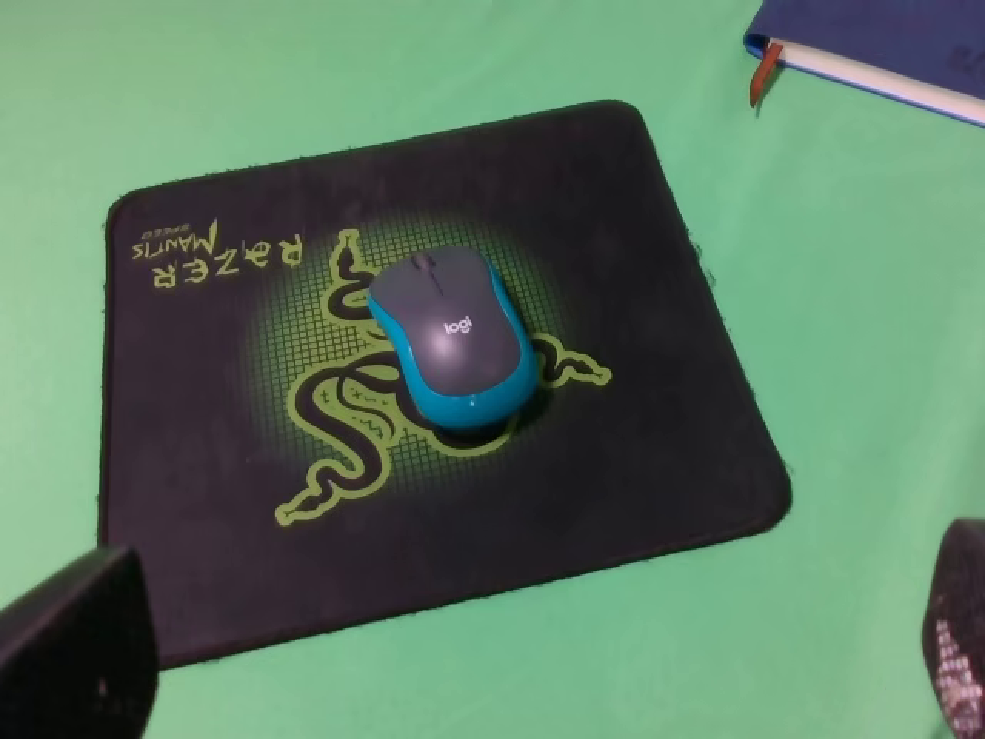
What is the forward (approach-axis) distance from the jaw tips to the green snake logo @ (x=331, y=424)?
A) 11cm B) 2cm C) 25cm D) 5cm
C) 25cm
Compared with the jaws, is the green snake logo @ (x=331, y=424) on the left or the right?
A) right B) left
B) left
